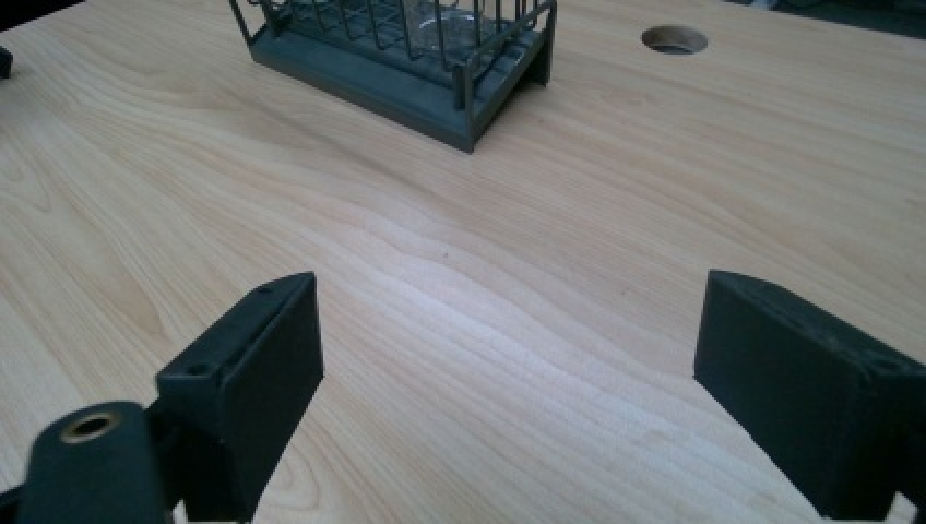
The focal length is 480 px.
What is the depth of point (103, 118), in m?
0.35
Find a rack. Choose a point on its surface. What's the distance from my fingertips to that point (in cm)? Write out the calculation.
Where the fingertips would meet: at (499, 289), depth ≈ 11.2 cm
Rack: at (481, 51), depth ≈ 27.6 cm
Ahead = object depth - fingertip depth = 27.6 - 11.2 = 16.4 cm
Right of the fingertips ≈ 0.3 cm
Down from the fingertips ≈ -12.9 cm
Straight-line distance = sqrt(ahead^2 + right^2 + down^2) = sqrt(16.4^2 + 0.3^2 + (-12.9)^2) = 20.9 cm
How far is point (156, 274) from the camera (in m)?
0.25
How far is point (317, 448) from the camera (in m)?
0.19
